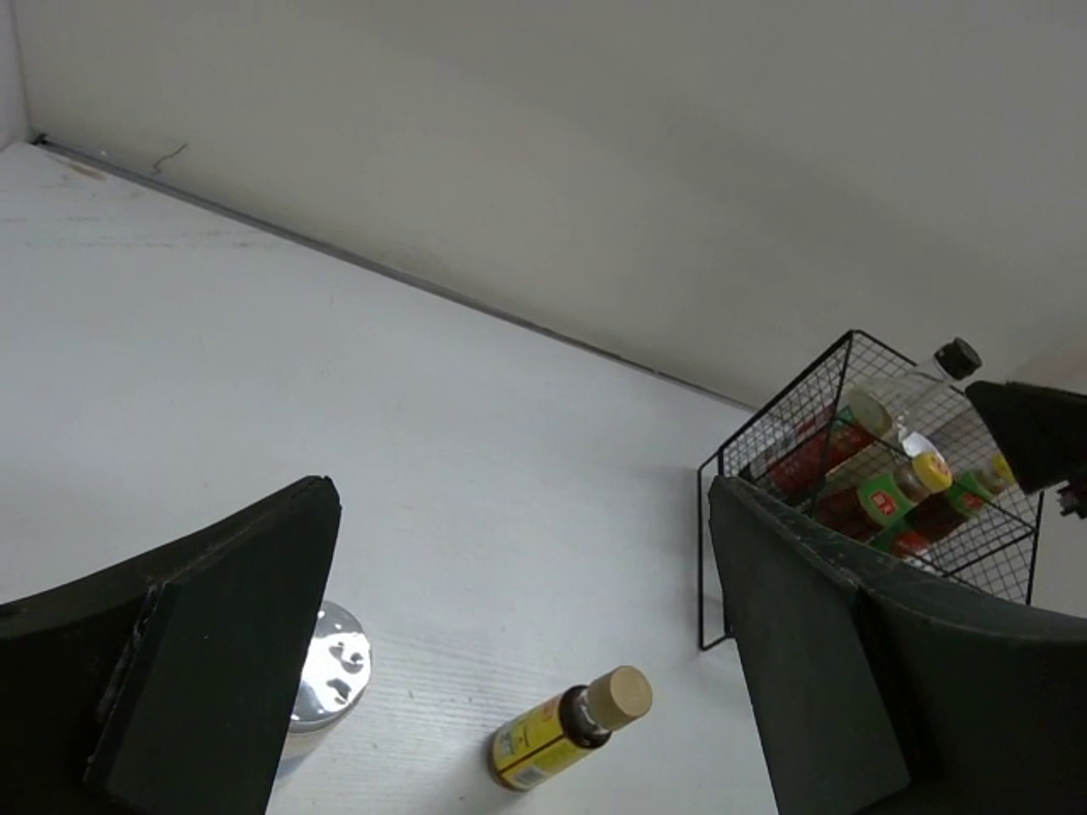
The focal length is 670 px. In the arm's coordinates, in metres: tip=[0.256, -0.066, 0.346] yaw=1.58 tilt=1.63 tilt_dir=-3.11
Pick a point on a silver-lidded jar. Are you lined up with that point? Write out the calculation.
Silver-lidded jar: pixel (333, 683)
Where the gripper would land if lowered vertically: (270, 813)
Gap right in the picture: about -0.003 m
Gap up in the picture: about 0.021 m
Picture right, in the arm's axes = (cos(yaw), sin(yaw)) = (cos(1.58), sin(1.58)) = (-0.009, 1.000)
Picture up, in the arm's axes = (-sin(yaw), cos(yaw)) = (-1.000, -0.009)
Move = gap right * picture right + gap up * picture up = -0.003 * (-0.009, 1.000) + 0.021 * (-1.000, -0.009) = (-0.021, -0.003) m
Target = tip + move = (0.256, -0.066) + (-0.021, -0.003) = (0.235, -0.069) m
Length of the move = sqrt((-0.021)^2 + (-0.003)^2) = 0.021 m
Lined up (within 0.02 m)? 0.021 >= 0.02, so no
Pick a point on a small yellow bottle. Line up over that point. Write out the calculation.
Small yellow bottle: pixel (574, 722)
Where the gripper would land if lowered vertically: (270, 813)
Gap right in the picture: about 0.139 m
Gap up in the picture: about 0.038 m
Picture right, in the arm's axes = (cos(yaw), sin(yaw)) = (cos(1.58), sin(1.58)) = (-0.009, 1.000)
Picture up, in the arm's axes = (-sin(yaw), cos(yaw)) = (-1.000, -0.009)
Move = gap right * picture right + gap up * picture up = 0.139 * (-0.009, 1.000) + 0.038 * (-1.000, -0.009) = (-0.039, 0.139) m
Target = tip + move = (0.256, -0.066) + (-0.039, 0.139) = (0.217, 0.073) m
Length of the move = sqrt((-0.039)^2 + 0.139^2) = 0.144 m
Lined up to begin with (within 0.02 m)? 0.144 >= 0.02, so no
